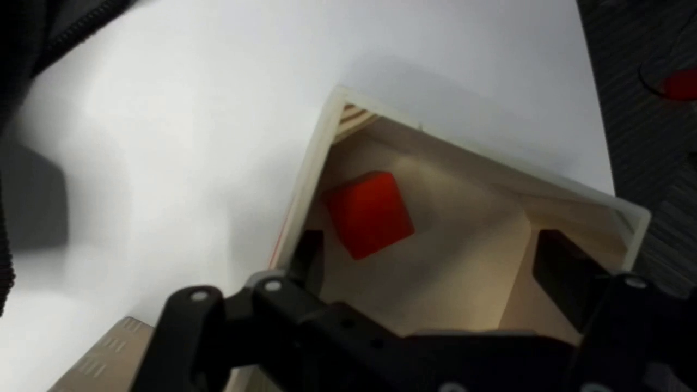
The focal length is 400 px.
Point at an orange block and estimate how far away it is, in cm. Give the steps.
Pixel: (373, 215)
Edge pixels: (354, 179), (382, 248)
Size in pixels = √((382 - 354)² + (248 - 179)²) = 74 px
Real size ≈ 3.4 cm
Distance = focal length × real size / size in pixels = 400 × 3.4 / 74 = 18.4 cm
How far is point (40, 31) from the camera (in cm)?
15.9
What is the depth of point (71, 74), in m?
0.17
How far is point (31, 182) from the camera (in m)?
0.17
